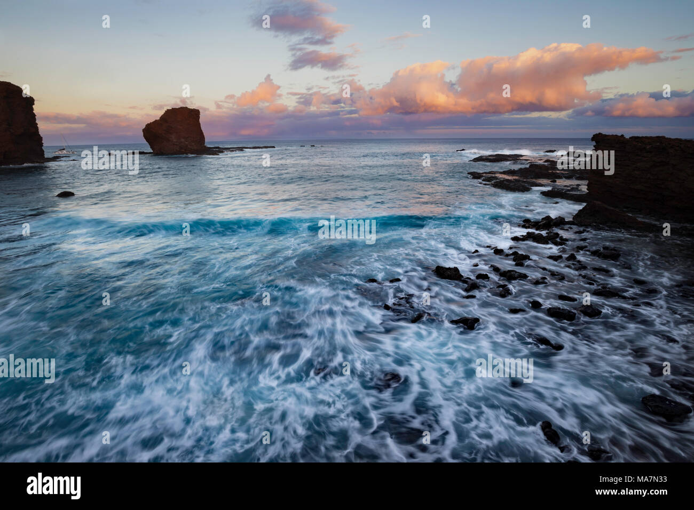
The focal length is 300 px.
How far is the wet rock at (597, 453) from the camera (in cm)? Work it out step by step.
Opposite edges: (586, 451), (611, 457)
True span ~ 35.9 cm
Span in pixels = sqrt((611 - 586)**2 + (457 - 451)**2) = 26 px
Depth = focal length * true span / span in pixels = 300 * 35.9 / 26 = 414.2 cm
